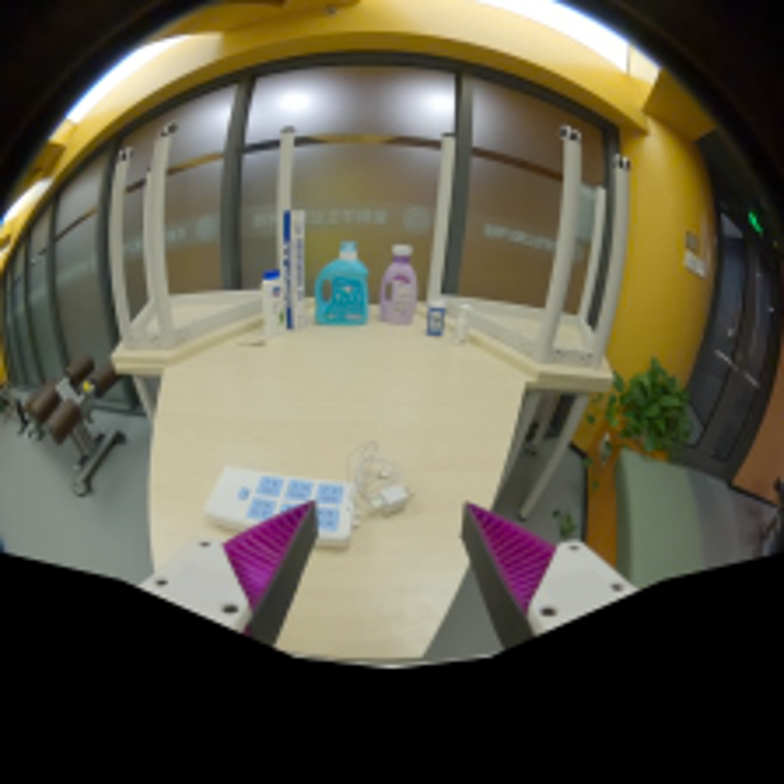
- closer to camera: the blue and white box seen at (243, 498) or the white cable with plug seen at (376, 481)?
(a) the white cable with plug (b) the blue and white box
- b
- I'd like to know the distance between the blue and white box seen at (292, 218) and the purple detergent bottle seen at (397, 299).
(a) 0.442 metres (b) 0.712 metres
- a
